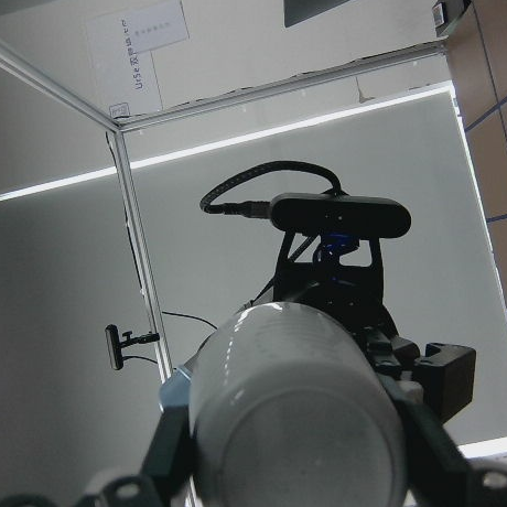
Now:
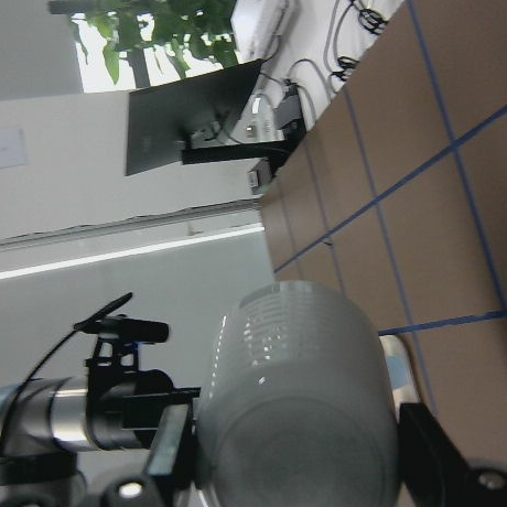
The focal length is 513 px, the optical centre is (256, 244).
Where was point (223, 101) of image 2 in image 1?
out of view
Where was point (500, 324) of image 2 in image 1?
out of view
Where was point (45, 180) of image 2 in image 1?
[208, 53]
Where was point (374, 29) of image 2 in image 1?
out of view
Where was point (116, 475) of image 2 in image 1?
on the gripper
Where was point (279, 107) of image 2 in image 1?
out of view
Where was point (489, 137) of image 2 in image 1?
out of view
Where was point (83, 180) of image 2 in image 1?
[245, 49]
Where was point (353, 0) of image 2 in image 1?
out of view
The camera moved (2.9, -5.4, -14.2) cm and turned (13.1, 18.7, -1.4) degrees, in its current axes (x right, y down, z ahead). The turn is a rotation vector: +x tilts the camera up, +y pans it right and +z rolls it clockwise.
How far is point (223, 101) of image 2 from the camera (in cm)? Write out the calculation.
In image 1: out of view, so can't triangulate
Depth ≈ 131.1 cm
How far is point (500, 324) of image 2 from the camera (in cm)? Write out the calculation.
In image 1: out of view, so can't triangulate
Depth ≈ 69.5 cm
